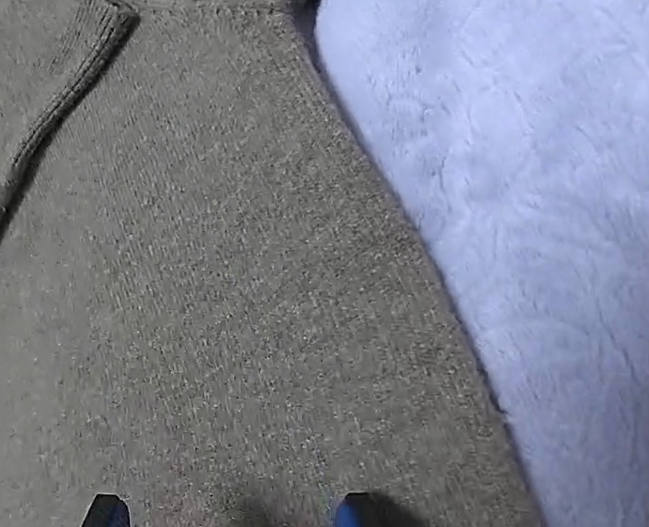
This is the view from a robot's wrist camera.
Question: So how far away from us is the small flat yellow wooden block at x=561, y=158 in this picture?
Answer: Not found.

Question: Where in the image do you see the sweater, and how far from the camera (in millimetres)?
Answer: x=205, y=307, 158 millimetres

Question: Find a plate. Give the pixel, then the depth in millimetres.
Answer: Not in frame.

